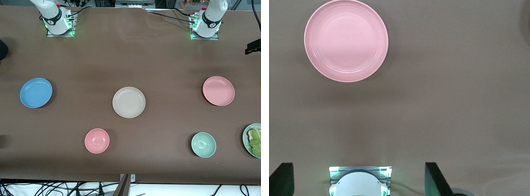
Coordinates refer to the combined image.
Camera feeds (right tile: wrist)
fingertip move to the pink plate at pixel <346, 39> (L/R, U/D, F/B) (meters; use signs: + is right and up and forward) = (-0.057, 0.133, 0.395)
